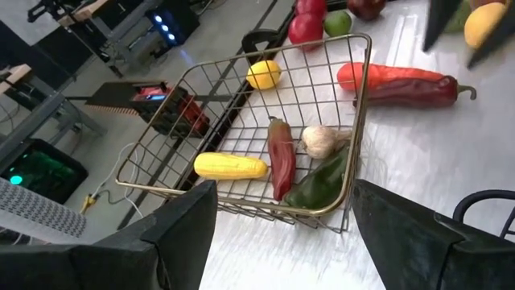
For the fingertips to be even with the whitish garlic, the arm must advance 216mm.
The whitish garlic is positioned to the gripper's right.
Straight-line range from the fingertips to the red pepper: 232mm.
